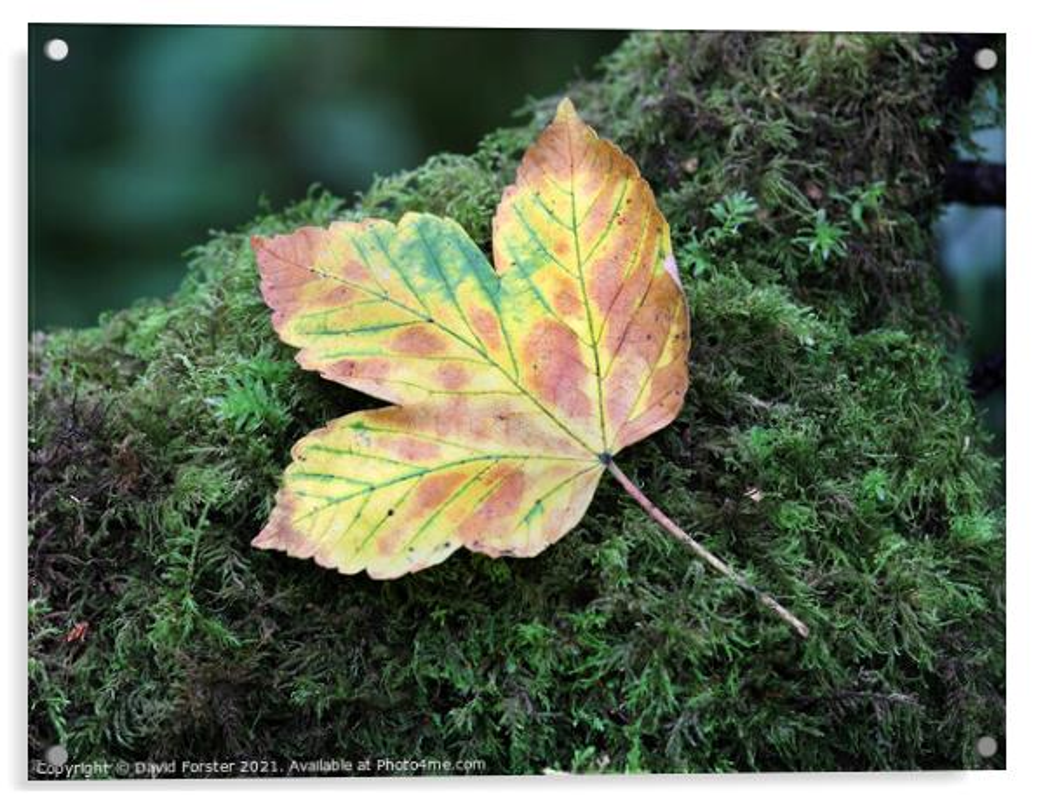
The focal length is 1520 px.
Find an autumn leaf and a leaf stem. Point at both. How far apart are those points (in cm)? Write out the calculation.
Autumn leaf: pixel (479, 361), depth ≈ 35.2 cm
Leaf stem: pixel (705, 553), depth ≈ 35.2 cm
Difference in the image plane ≈ 6.9 cm
Depth difference = 35.2 - 35.2 = 0.0 cm
Distance = √(difference in the image plane² + depth difference²) = √(6.9² + 0.0²) = 6.9 cm
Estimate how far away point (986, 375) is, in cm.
44.6
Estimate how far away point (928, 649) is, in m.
0.35
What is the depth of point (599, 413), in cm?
35.5
